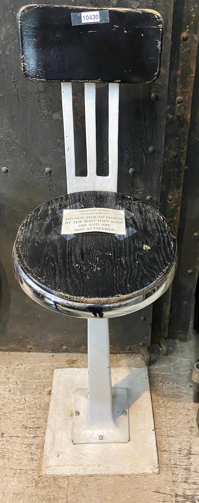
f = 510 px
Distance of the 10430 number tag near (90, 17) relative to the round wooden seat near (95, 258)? 50.7 cm.
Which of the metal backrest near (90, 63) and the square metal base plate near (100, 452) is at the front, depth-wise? The metal backrest.
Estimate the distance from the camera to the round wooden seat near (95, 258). 103.8 cm.
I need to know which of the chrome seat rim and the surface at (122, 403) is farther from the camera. The surface at (122, 403).
